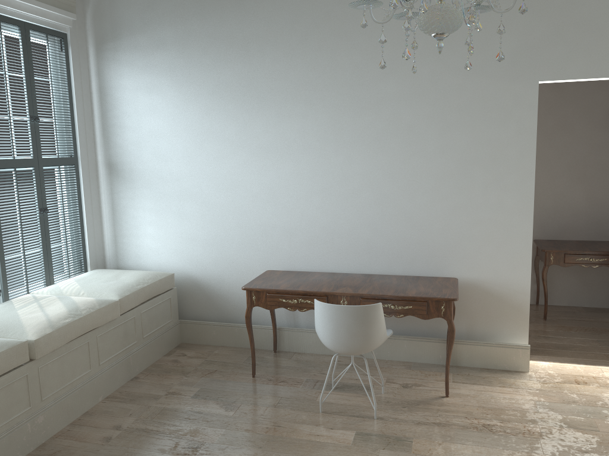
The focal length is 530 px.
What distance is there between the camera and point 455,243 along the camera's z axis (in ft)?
12.5

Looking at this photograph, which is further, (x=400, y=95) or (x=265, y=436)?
(x=400, y=95)

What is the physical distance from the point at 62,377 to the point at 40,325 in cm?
35

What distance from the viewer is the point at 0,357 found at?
105 inches

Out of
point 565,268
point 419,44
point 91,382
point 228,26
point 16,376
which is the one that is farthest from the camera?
point 565,268

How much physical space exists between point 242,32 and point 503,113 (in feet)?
6.54

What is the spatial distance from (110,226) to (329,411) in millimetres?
2556

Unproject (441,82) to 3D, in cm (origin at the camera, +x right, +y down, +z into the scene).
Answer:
(95, -101, 367)

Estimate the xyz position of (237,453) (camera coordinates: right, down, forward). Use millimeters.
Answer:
(-355, 1202, 2800)

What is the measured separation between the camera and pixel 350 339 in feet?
9.98

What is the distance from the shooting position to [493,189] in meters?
3.68

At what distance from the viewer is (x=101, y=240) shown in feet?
15.2

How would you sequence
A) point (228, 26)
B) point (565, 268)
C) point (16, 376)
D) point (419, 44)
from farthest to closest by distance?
point (565, 268), point (228, 26), point (419, 44), point (16, 376)

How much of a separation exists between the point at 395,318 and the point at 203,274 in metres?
1.61

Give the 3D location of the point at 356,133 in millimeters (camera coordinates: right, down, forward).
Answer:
(383, -698, 3882)

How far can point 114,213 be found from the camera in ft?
14.9

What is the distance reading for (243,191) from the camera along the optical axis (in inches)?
165

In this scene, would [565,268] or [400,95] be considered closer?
[400,95]

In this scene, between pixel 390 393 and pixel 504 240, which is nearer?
pixel 390 393

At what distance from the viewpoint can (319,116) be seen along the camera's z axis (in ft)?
12.9

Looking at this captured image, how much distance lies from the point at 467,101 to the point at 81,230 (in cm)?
317

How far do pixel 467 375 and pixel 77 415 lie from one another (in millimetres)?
2574

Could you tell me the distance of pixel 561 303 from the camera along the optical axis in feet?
17.1
